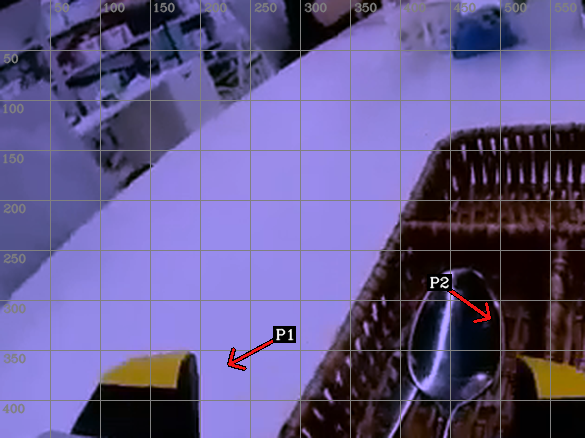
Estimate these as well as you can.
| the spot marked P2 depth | 6.2 inches |
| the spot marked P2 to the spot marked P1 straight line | 6.5 inches |
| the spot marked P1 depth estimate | 9.7 inches |
